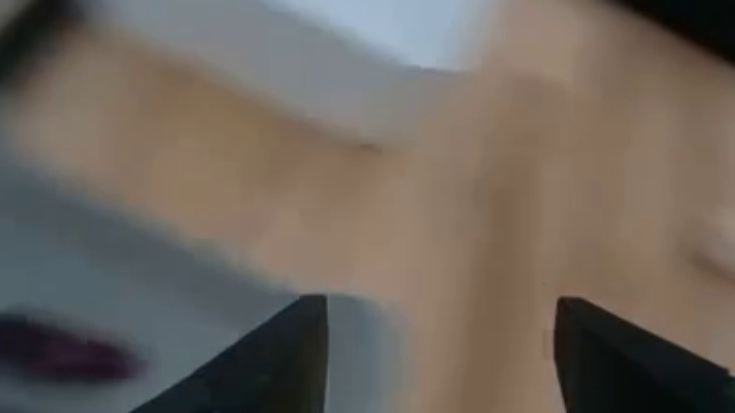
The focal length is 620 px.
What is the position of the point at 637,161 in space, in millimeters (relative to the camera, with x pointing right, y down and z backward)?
(181, -30, -403)

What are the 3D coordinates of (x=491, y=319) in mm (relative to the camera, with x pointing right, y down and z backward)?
(65, 59, -318)

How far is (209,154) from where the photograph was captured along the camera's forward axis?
1.035ft

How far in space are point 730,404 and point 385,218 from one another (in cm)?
26.5

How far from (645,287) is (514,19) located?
205 millimetres

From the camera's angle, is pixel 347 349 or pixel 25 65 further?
pixel 25 65

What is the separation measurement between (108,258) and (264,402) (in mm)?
221

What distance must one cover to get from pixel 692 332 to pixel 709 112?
7.37 inches

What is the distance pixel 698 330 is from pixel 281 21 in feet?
0.957

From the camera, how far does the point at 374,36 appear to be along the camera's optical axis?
0.276 meters

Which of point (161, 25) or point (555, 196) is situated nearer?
point (161, 25)

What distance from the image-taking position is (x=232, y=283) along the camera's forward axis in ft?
0.798

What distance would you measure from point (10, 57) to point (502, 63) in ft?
0.931

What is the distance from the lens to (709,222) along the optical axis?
14.77 inches

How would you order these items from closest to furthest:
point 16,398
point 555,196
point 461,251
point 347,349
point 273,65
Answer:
point 347,349, point 16,398, point 273,65, point 461,251, point 555,196

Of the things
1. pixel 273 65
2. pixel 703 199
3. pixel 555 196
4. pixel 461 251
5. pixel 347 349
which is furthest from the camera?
pixel 703 199

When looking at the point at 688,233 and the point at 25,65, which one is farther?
the point at 688,233

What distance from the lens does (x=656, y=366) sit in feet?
0.248

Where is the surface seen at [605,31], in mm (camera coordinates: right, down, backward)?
(179, -132, -457)

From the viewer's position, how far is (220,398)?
0.068 meters

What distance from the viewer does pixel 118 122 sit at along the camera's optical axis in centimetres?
30.9

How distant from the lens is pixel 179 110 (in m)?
0.322

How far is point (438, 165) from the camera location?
354mm
